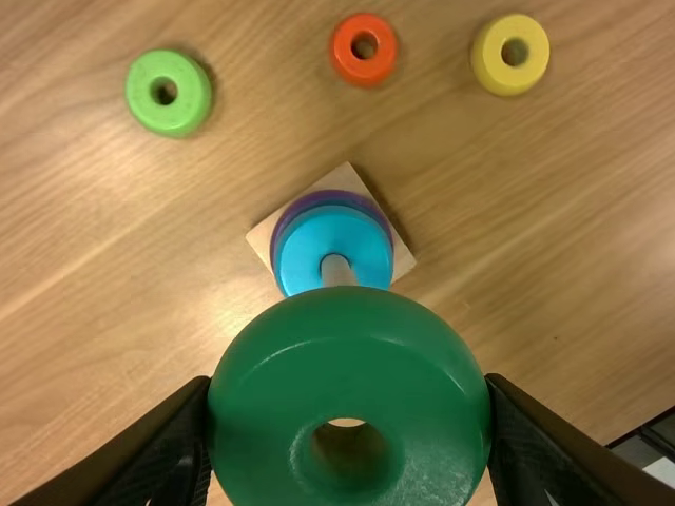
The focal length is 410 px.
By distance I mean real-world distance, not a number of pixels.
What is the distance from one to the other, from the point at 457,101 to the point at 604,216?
0.138m

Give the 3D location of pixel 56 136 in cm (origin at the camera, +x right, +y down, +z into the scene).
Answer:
(-19.0, -7.7, 27.2)

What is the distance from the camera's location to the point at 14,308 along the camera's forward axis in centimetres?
29.1

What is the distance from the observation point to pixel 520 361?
315mm

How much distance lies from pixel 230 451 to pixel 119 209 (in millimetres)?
254

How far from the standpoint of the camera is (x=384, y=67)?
0.840 feet

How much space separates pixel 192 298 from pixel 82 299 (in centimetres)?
7.8

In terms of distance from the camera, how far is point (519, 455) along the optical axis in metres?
0.071

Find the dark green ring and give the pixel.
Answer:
[348, 364]

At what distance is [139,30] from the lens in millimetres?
264

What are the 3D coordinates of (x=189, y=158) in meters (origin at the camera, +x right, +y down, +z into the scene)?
(-0.103, -0.063, 0.279)

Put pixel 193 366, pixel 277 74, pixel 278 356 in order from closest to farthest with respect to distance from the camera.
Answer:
pixel 278 356 < pixel 277 74 < pixel 193 366

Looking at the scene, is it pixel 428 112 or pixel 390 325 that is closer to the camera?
pixel 390 325

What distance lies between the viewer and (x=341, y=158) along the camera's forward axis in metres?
0.283

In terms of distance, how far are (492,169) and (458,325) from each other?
4.57 inches

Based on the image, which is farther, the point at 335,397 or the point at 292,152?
the point at 292,152

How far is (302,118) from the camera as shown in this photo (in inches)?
10.94

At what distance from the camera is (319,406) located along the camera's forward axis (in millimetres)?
74
